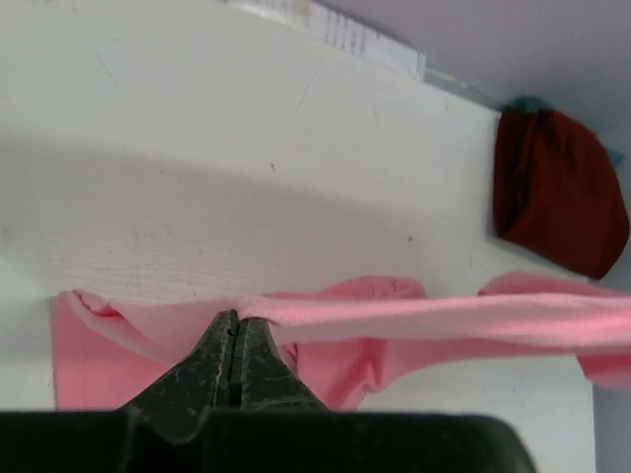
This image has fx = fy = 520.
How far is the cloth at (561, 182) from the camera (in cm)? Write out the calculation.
True span ≈ 21.3 cm
Edges: (561, 113), (561, 265)
Span in the image = 265 - 113 = 152 px
Depth = focal length × true span / span in the image = 520 × 21.3 / 152 = 72.9 cm
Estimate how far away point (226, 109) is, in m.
0.54
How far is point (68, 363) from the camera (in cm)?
42.9
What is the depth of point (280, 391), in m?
0.09
